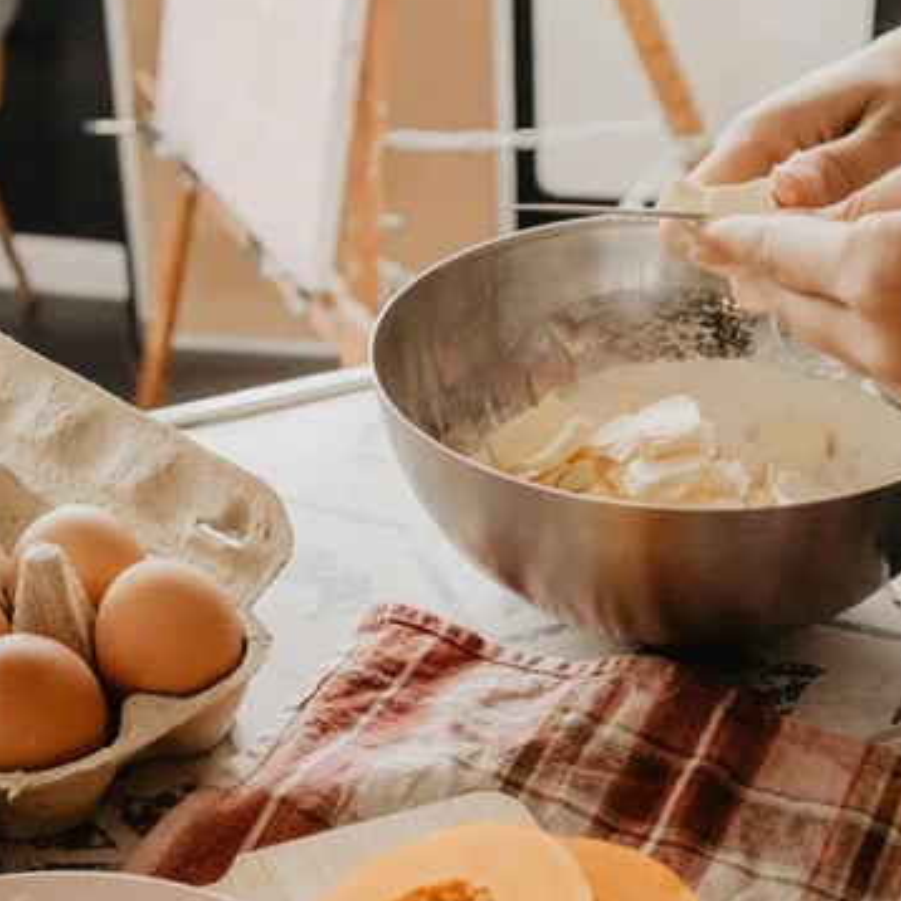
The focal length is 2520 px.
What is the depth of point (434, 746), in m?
0.874
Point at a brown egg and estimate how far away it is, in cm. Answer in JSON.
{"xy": [26, 705], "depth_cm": 81.7}
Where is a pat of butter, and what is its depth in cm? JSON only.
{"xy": [718, 197], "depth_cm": 90.3}
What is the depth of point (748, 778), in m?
0.869
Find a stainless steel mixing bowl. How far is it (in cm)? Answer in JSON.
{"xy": [622, 544], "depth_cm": 85.7}
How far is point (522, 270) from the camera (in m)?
1.015
